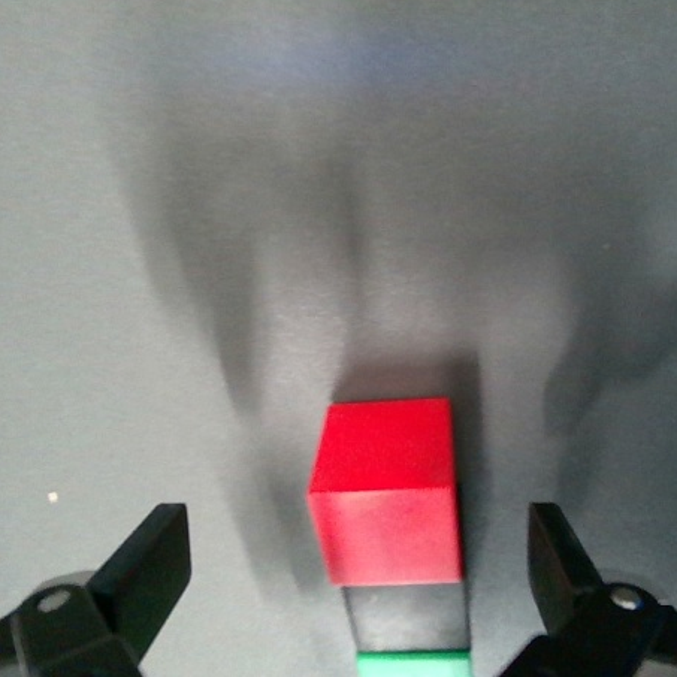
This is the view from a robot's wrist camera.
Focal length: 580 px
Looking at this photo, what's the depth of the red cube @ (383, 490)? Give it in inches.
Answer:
Looks like 5.3 inches.
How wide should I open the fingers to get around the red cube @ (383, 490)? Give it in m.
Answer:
Probably around 0.035 metres.
